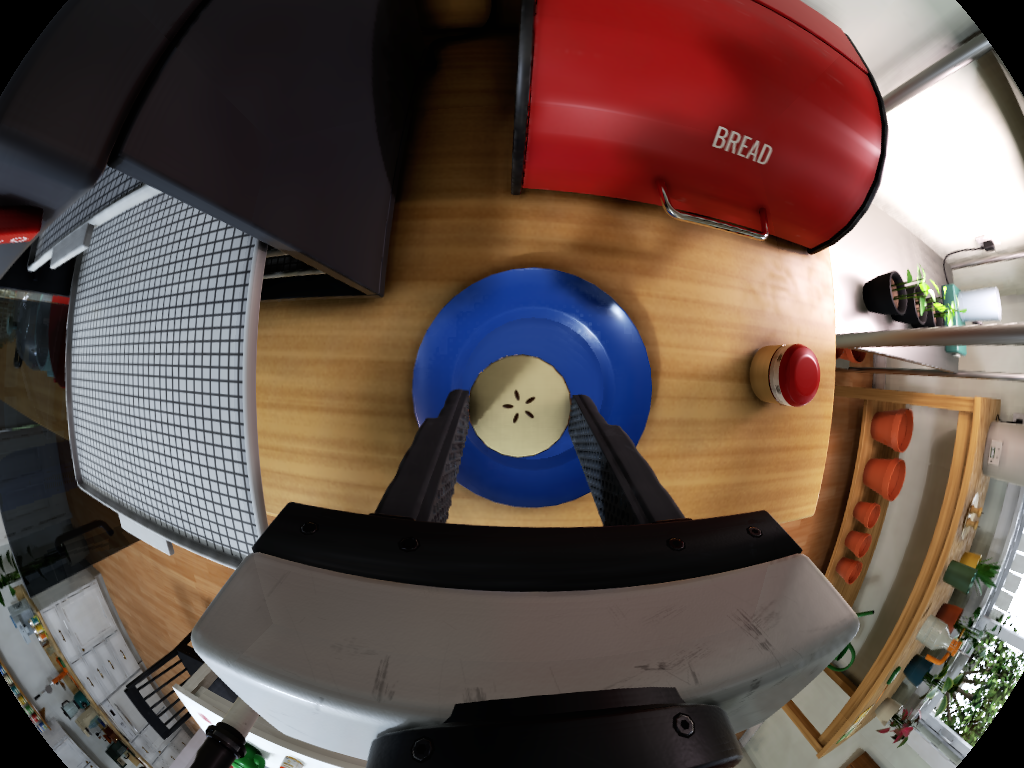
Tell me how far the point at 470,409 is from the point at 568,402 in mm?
57

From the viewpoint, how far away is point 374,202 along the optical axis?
0.247 metres

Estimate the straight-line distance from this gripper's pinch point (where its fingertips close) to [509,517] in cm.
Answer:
15.8

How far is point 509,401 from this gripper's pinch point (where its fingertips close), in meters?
0.010

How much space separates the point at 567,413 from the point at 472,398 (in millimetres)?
56

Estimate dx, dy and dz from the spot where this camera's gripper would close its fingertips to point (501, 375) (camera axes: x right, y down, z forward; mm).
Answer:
(-11, -21, -6)

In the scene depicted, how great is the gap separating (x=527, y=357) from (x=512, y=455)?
5.8 centimetres

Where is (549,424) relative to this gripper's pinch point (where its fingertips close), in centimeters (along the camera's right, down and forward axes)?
(1.7, 0.7, -0.3)

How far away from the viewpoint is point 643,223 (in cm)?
30.8

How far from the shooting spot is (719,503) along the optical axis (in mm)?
325

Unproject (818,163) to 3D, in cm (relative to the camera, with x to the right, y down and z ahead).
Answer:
(28.2, -20.3, 19.2)

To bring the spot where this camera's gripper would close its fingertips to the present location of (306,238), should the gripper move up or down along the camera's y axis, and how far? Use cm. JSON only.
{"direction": "up", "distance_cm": 9.6}

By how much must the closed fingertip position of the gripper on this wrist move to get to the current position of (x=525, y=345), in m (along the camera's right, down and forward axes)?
(0.007, -0.050, 0.099)

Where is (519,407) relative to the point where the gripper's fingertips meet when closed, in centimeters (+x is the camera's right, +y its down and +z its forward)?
(0.0, -0.3, -0.4)

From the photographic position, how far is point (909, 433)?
84.0cm

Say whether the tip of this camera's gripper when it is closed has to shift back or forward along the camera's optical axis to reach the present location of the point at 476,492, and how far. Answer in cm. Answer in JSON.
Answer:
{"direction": "forward", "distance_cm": 9.2}

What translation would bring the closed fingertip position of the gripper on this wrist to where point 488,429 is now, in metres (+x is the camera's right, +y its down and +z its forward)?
(-0.018, 0.010, -0.004)

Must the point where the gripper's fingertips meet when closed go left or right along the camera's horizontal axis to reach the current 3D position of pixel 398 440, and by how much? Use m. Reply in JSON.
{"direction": "left", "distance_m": 0.110}

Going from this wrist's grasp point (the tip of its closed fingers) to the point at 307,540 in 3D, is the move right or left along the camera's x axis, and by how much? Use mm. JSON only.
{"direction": "left", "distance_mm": 49}

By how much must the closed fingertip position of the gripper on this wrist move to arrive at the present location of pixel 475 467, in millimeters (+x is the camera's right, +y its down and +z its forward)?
(-36, 57, 95)
